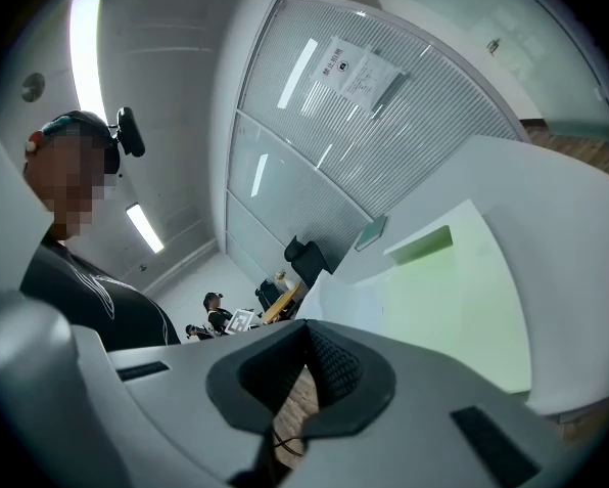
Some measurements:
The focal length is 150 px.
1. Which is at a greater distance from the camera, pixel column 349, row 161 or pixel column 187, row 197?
pixel column 187, row 197
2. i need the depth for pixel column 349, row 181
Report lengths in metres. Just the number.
1.05
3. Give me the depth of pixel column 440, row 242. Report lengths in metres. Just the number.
0.27
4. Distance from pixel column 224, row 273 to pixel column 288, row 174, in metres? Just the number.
3.39
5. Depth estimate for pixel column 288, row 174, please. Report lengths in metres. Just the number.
1.35
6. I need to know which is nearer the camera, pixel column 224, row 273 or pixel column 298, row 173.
pixel column 298, row 173
